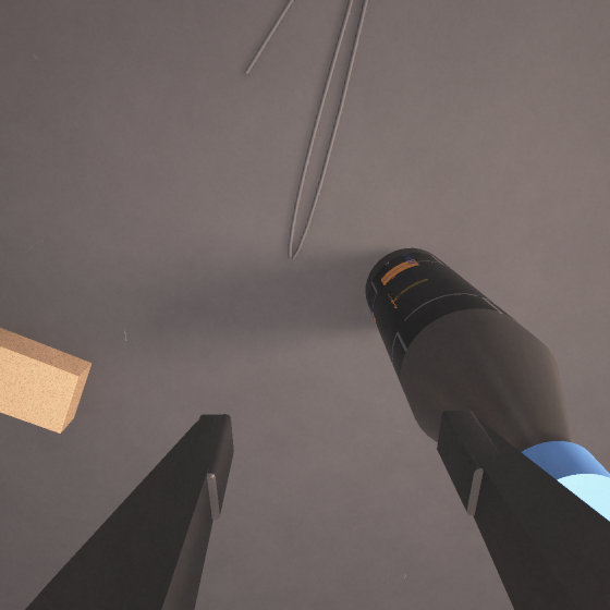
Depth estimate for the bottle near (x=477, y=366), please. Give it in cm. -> Around 14.8 cm.
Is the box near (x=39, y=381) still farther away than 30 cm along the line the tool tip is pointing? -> No.
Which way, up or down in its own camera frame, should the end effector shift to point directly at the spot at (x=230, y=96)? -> Up.
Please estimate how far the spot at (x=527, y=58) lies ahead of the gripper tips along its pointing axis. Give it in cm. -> Around 18.6 cm.
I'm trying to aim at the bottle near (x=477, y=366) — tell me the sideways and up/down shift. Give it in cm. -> 5.7 cm to the right and 0.0 cm up.
